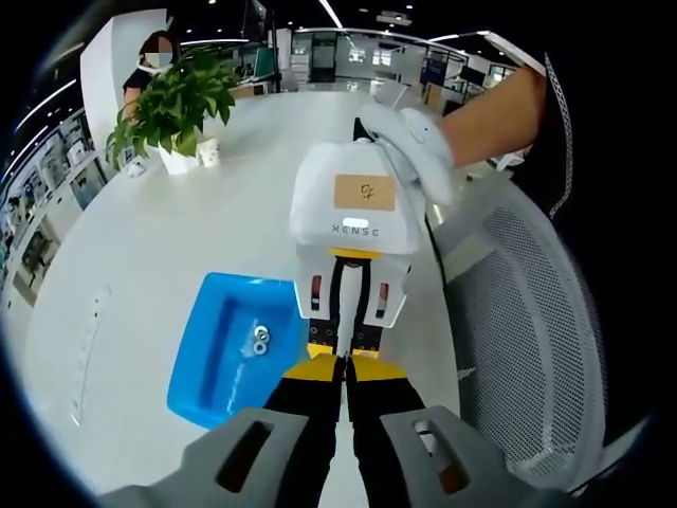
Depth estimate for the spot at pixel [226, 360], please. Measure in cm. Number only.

21.2

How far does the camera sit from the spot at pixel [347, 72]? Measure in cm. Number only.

399.2

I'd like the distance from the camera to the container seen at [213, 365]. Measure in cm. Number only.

20.3

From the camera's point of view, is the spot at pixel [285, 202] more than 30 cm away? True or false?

True

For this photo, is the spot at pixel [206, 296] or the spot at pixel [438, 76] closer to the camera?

spot at pixel [206, 296]

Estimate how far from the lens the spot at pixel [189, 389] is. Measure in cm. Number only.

16.2

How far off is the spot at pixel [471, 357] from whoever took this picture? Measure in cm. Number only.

24.2

